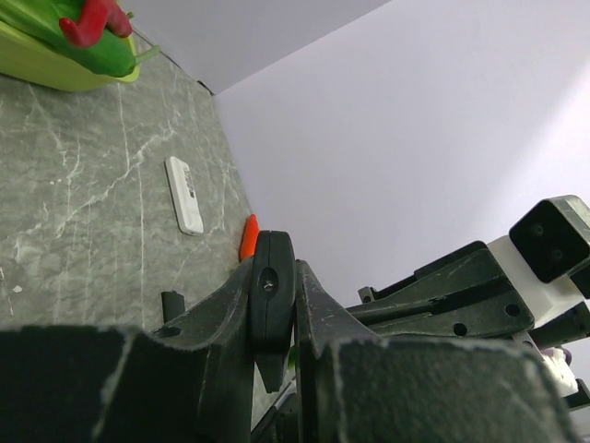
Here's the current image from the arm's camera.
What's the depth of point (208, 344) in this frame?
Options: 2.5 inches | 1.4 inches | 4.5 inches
2.5 inches
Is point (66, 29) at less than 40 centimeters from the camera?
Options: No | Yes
Yes
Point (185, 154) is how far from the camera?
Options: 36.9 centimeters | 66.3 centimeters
66.3 centimeters
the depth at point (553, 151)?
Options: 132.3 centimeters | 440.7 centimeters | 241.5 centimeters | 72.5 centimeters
72.5 centimeters
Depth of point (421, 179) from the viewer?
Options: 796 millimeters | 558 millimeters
796 millimeters
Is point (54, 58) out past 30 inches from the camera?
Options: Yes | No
No
